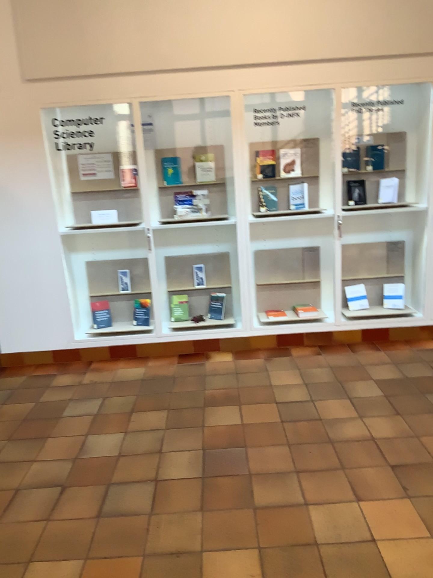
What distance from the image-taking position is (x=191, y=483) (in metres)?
2.49

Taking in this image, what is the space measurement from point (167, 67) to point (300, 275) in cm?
212

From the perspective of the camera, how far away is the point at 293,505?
228cm

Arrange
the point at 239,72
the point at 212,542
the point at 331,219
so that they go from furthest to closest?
the point at 331,219
the point at 239,72
the point at 212,542

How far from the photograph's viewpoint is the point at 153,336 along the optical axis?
433 cm

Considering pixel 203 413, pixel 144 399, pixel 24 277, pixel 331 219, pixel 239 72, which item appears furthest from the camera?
pixel 331 219

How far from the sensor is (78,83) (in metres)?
3.71

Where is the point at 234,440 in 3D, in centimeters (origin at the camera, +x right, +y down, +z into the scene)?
(11, 94, 286)

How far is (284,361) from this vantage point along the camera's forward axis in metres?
3.96

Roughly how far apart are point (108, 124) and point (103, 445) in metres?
2.70

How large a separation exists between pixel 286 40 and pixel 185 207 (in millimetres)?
1512

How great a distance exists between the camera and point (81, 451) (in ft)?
9.29

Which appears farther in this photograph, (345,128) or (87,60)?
(345,128)

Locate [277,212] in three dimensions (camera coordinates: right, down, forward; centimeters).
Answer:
(56, -63, 430)

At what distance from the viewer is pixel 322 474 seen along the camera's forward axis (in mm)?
2494

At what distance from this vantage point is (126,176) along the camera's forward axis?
4230mm

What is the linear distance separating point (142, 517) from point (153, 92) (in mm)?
2969

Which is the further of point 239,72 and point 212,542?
point 239,72

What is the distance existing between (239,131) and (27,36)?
1.75 m

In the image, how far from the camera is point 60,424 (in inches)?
124

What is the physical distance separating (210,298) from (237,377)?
99 centimetres

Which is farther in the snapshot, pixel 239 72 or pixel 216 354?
pixel 216 354

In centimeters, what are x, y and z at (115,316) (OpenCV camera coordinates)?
(-95, 31, 452)
